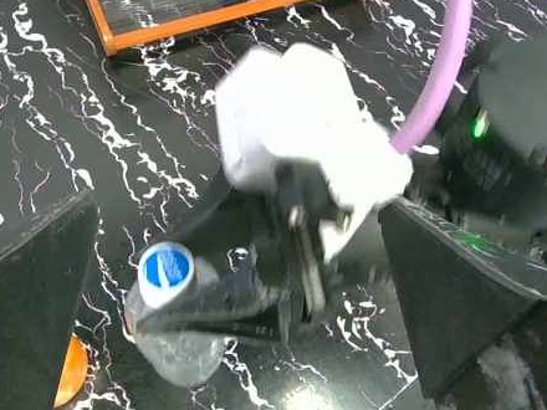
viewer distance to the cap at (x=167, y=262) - 25.4 cm.
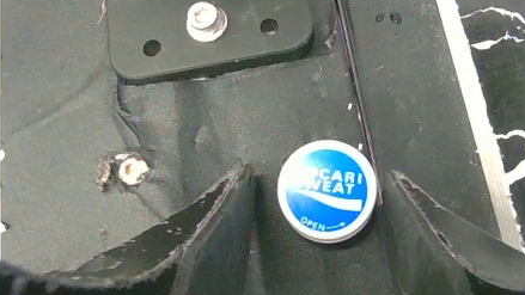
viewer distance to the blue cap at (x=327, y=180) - 13.6 cm.
